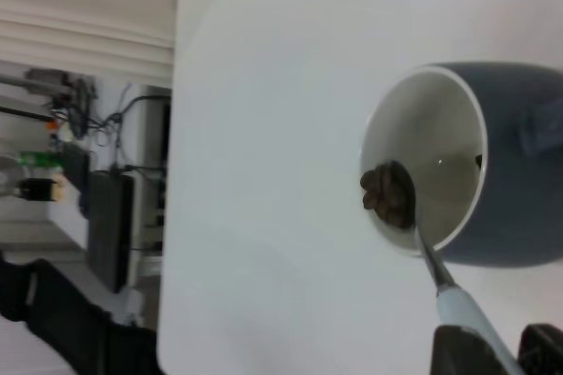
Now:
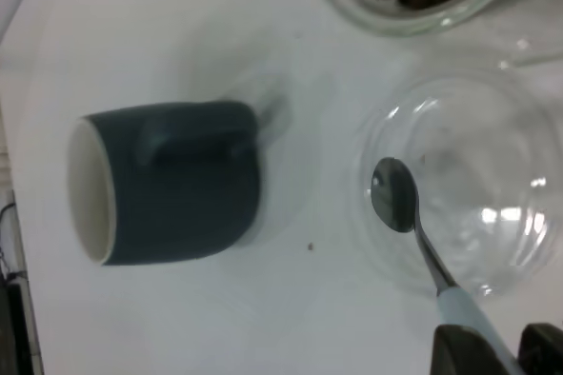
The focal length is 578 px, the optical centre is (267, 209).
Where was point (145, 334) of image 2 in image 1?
[327, 298]
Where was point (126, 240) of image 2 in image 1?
[466, 238]
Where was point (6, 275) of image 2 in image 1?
[121, 165]
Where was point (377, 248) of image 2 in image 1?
out of view
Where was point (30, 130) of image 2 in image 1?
[216, 33]
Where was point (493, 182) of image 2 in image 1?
out of view
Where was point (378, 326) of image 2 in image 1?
out of view
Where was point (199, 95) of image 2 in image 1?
[534, 57]
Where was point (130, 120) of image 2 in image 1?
[511, 83]
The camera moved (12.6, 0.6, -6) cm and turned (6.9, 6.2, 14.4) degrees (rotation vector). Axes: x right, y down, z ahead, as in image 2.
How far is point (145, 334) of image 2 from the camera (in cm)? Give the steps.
In image 1: (327, 298)
Lens distortion: small
With the camera's turn undone = (327, 298) rotated by (-6.9, -6.2, -14.4) degrees = (295, 359)
Disparity in x = 295 − 145 = 150 px
Pixels from centre = 295 − 267 = 28 px
Depth = (focal length × move right − pixels from centre × move ahead) ÷ disparity = (578 × 12.6 − 28 × (-6)) ÷ 150 = (7282.8 − (-168)) ÷ 150 = 7450.8 ÷ 150 = 49.7 cm
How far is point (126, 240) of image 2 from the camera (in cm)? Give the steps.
In image 1: (466, 238)
Lens distortion: small
With the camera's turn undone = (466, 238) rotated by (-6.9, -6.2, -14.4) degrees = (410, 264)
Disparity in x = 410 − 126 = 284 px
Pixels from centre = 410 − 267 = 143 px
Depth = (focal length × move right − pixels from centre × move ahead) ÷ disparity = (578 × 12.6 − 143 × (-6)) ÷ 284 = (7282.8 − (-858)) ÷ 284 = 8140.8 ÷ 284 = 28.7 cm
